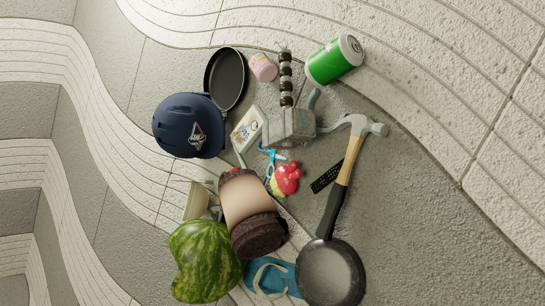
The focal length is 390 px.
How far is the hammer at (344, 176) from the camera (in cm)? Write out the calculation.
Opposite edges: (381, 122), (318, 238)
Real span across the view ≈ 33.0 cm
Apparent span = sqrt((381 - 318)^2 + (238 - 122)^2) = 132 px
Distance = focal length * real span / apparent span = 390 * 33.0 / 132 = 97.5 cm
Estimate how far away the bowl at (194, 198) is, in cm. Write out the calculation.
Opposite edges: (198, 182), (188, 220)
Real span across the view ≈ 14.2 cm
Apparent span = sqrt((198 - 188)^2 + (220 - 182)^2) = 39 px
Distance = focal length * real span / apparent span = 390 * 14.2 / 39 = 142.0 cm
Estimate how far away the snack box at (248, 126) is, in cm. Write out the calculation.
Opposite edges: (262, 111), (235, 147)
Real span across the view ≈ 14.5 cm
Apparent span = sqrt((262 - 235)^2 + (147 - 111)^2) = 45 px
Distance = focal length * real span / apparent span = 390 * 14.5 / 45 = 125.7 cm
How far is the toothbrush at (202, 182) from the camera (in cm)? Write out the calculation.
Opposite edges: (171, 179), (213, 183)
Real span across the view ≈ 14.5 cm
Apparent span = sqrt((213 - 171)^2 + (183 - 179)^2) = 42 px
Distance = focal length * real span / apparent span = 390 * 14.5 / 42 = 134.6 cm
